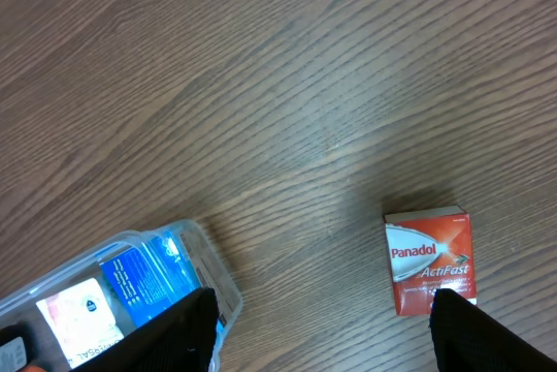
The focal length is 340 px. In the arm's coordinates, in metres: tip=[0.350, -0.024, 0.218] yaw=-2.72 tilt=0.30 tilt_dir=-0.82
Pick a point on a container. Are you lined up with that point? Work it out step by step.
Container: pixel (132, 275)
Where the gripper would land: (343, 186)
Gap right in the image: about -0.198 m
Gap up in the image: about -0.084 m
Image right, in the arm's axes = (cos(yaw), sin(yaw)) = (cos(-2.72), sin(-2.72)) = (-0.912, -0.409)
Image up, in the arm's axes = (-sin(yaw), cos(yaw)) = (0.409, -0.912)
Move = gap right * image right + gap up * image up = -0.198 * (-0.912, -0.409) + (-0.084) * (0.409, -0.912) = (0.146, 0.158) m
New position = tip + move = (0.350, -0.024) + (0.146, 0.158) = (0.496, 0.134) m
Distance to move = sqrt(0.146^2 + 0.158^2) = 0.215 m
Lined up (within 0.02 m)? 0.215 >= 0.02, so no
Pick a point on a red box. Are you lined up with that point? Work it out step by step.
Red box: pixel (428, 234)
Where the gripper would land: (343, 186)
Gap right in the image: about 0.074 m
Gap up in the image: about -0.034 m
Image right, in the arm's axes = (cos(yaw), sin(yaw)) = (cos(-2.72), sin(-2.72)) = (-0.912, -0.409)
Image up, in the arm's axes = (-sin(yaw), cos(yaw)) = (0.409, -0.912)
Move = gap right * image right + gap up * image up = 0.074 * (-0.912, -0.409) + (-0.034) * (0.409, -0.912) = (-0.081, 0.001) m
New position = tip + move = (0.350, -0.024) + (-0.081, 0.001) = (0.269, -0.023) m
Distance to move = sqrt((-0.081)^2 + 0.001^2) = 0.081 m
Lined up (within 0.02 m)? 0.081 >= 0.02, so no
